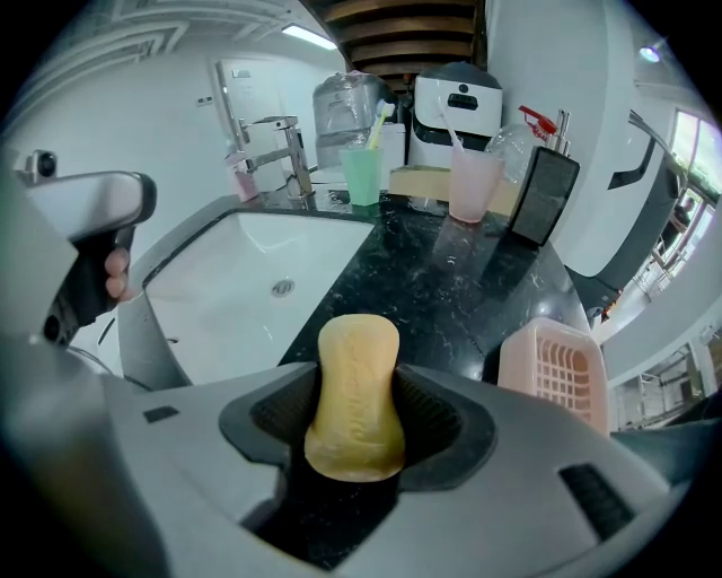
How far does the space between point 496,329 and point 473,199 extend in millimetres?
189

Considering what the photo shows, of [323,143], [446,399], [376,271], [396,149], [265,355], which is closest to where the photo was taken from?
[446,399]

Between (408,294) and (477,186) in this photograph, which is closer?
(408,294)

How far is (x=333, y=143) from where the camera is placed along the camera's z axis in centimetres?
105.2

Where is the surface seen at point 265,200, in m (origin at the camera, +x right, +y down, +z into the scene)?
(-0.246, -0.215, 0.386)

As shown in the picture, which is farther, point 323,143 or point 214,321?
point 323,143

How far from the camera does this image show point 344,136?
3.272ft

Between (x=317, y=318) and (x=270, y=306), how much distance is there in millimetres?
268

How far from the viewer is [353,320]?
103 millimetres

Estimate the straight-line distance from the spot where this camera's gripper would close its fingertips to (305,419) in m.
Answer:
0.04

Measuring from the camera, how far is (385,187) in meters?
0.85

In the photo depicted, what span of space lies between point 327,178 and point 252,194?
717 mm

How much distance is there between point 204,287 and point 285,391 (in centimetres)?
45.6

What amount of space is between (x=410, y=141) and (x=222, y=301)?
4.213ft

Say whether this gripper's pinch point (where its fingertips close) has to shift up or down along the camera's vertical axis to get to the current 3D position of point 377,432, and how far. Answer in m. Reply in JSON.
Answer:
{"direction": "down", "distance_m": 0.021}

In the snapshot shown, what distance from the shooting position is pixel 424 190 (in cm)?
50.2

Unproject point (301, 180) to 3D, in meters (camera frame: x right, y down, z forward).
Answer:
(-0.125, -0.221, 0.323)

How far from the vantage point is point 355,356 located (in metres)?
0.09

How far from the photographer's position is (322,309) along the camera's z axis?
0.477 feet

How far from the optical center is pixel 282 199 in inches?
14.41

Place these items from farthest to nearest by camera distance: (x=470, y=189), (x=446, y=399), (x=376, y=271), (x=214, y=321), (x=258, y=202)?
1. (x=258, y=202)
2. (x=214, y=321)
3. (x=470, y=189)
4. (x=376, y=271)
5. (x=446, y=399)

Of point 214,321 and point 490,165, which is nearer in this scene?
point 490,165

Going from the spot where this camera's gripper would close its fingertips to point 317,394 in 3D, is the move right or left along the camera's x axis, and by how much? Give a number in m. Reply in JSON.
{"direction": "left", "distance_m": 0.018}

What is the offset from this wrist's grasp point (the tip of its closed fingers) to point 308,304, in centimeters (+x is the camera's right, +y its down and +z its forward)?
(-10.1, -0.8, 24.0)

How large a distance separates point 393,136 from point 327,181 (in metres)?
0.47

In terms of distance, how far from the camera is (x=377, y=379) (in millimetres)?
83

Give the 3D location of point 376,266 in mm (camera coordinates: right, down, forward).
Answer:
(17, -17, 177)
